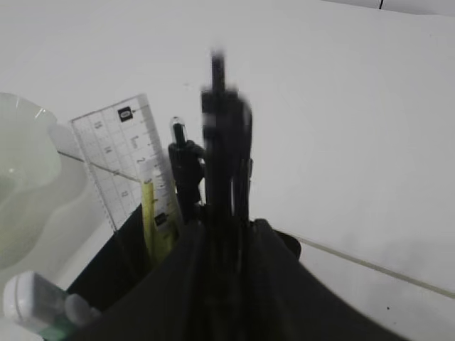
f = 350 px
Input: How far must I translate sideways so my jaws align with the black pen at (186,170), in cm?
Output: left by 1.5
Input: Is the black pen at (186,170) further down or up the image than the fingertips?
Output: up
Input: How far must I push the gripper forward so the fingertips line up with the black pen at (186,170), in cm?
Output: 2.9
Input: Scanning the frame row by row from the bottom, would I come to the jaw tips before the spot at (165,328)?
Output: no
